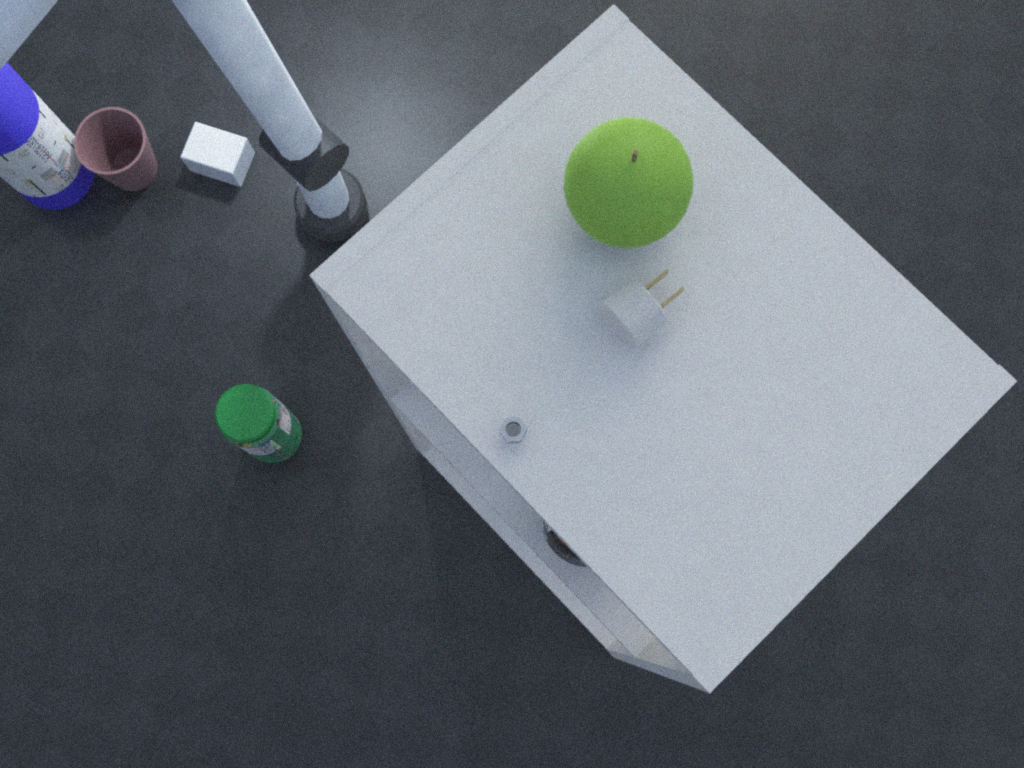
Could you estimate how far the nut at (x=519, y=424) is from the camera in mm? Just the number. 612
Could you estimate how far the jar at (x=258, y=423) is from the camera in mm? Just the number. 1130
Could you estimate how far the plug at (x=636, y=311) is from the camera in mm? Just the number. 605
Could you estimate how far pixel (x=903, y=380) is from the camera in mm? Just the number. 622
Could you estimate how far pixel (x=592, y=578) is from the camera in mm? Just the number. 913
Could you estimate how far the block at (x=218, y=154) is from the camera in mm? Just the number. 1293
